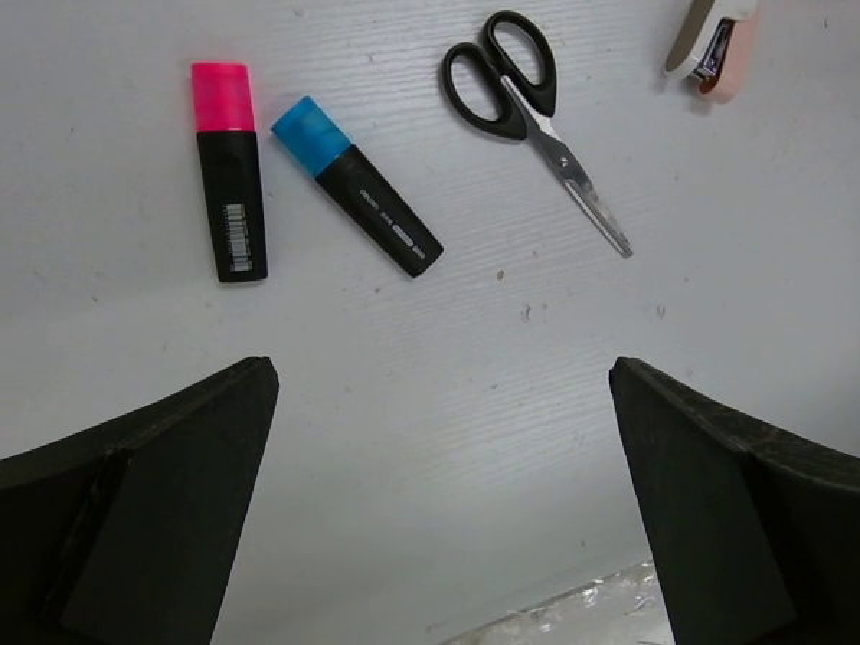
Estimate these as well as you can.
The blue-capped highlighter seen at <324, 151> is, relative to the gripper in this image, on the left.
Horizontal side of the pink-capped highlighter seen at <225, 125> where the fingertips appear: right
